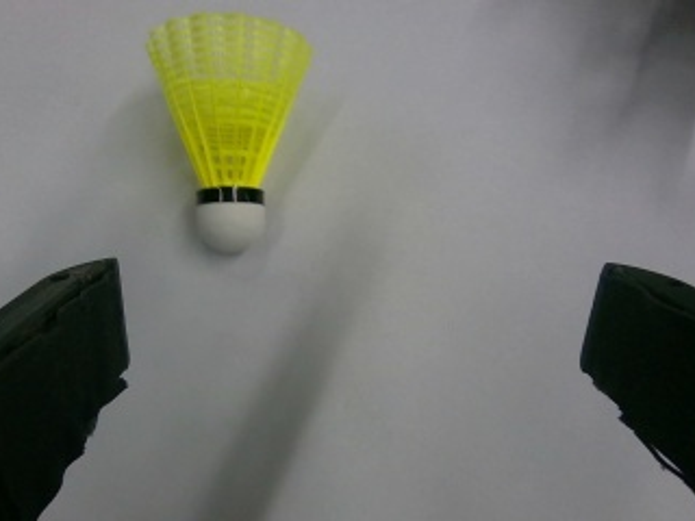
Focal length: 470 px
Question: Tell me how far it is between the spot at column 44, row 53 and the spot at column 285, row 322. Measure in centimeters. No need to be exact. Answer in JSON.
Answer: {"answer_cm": 16}

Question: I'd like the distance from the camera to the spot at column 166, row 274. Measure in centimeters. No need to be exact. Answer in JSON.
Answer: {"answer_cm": 18}

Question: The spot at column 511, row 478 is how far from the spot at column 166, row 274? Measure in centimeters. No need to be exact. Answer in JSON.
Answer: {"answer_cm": 16}

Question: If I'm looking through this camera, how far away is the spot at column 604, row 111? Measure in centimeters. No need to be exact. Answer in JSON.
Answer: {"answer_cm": 26}

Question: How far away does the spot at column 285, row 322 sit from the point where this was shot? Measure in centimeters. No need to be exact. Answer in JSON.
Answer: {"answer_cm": 19}

